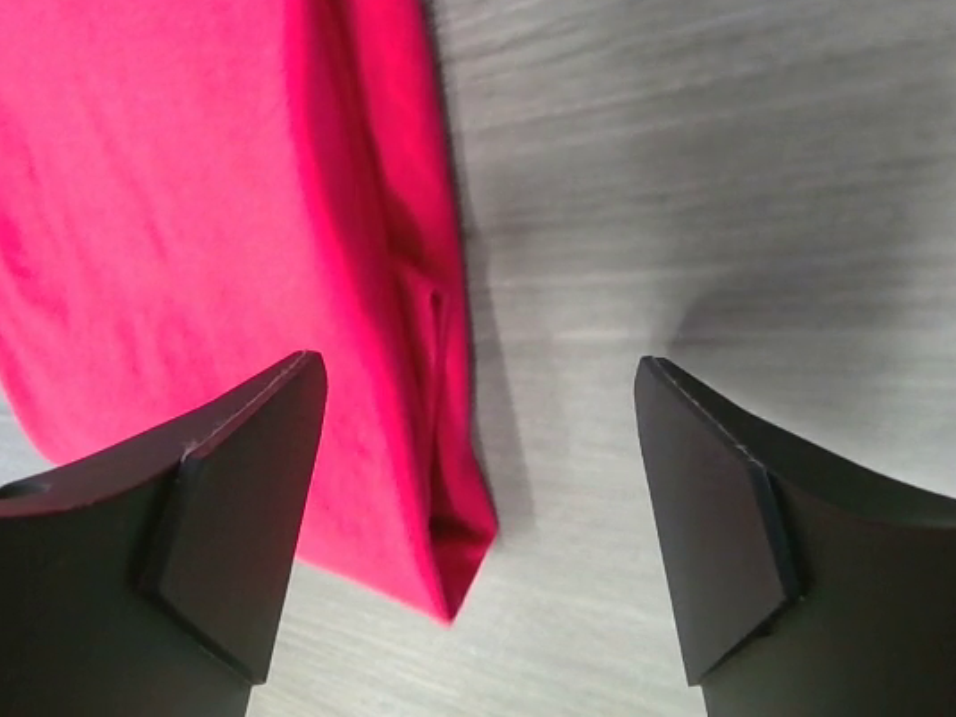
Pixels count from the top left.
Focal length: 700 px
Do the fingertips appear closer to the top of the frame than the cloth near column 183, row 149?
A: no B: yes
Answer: A
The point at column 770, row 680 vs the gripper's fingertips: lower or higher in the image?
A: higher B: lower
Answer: B
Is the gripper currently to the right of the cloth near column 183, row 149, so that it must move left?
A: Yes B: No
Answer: A
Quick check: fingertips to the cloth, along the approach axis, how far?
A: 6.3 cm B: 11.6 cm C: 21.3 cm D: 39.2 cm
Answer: A
